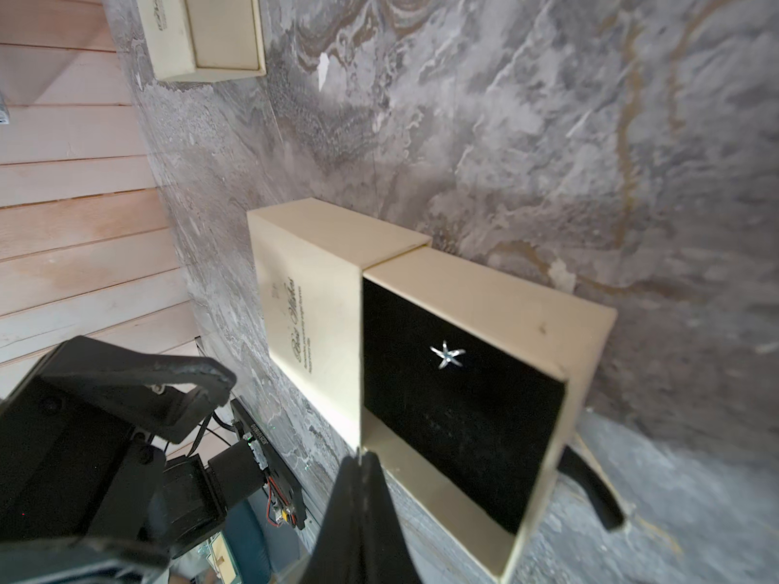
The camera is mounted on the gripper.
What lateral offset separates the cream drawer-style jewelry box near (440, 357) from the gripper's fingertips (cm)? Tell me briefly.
For the cream drawer-style jewelry box near (440, 357): 2.3 centimetres right.
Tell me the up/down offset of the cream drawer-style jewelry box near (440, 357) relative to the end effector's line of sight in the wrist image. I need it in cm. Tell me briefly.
Should be 2.5 centimetres up.
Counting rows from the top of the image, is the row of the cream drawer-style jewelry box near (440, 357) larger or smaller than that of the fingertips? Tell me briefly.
The row number is smaller for the cream drawer-style jewelry box near (440, 357).
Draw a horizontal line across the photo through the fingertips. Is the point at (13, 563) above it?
No.
